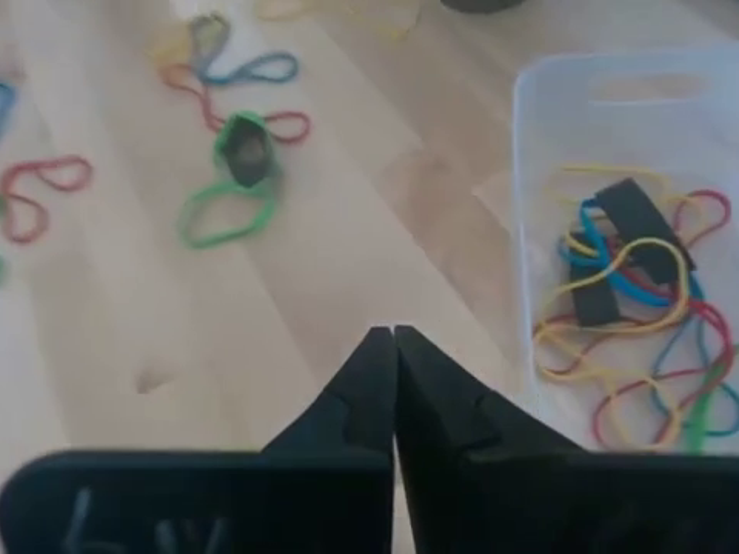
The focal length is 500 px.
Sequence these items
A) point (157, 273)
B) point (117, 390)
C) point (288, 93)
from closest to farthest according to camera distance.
point (117, 390) < point (157, 273) < point (288, 93)

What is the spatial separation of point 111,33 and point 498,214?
38.0cm

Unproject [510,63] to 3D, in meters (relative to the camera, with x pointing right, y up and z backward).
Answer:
(0.100, 0.152, -0.362)

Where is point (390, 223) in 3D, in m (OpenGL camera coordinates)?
(0.012, 0.033, -0.316)

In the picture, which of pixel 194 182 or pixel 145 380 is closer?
pixel 145 380

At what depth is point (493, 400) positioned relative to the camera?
0.236 feet

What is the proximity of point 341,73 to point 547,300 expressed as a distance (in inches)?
8.96

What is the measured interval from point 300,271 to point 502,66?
20.7 centimetres

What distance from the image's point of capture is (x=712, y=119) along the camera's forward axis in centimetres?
32.2

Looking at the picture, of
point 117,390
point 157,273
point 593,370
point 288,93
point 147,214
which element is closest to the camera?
point 593,370

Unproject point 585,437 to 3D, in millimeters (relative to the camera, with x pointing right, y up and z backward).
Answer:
(104, -78, -249)

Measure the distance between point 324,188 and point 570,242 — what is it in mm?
155

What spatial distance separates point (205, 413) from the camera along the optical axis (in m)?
0.276

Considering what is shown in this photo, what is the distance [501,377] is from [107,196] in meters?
0.295

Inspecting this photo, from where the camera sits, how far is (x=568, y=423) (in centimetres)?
25.2

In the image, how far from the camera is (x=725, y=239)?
286mm

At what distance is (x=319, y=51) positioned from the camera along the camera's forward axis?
391mm

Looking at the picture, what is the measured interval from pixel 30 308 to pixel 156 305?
0.091 metres

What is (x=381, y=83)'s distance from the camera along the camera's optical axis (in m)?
0.369

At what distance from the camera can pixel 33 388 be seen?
293 mm

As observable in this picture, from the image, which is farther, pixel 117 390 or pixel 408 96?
pixel 408 96

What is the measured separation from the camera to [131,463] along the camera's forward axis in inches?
1.33

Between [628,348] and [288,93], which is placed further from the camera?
[288,93]
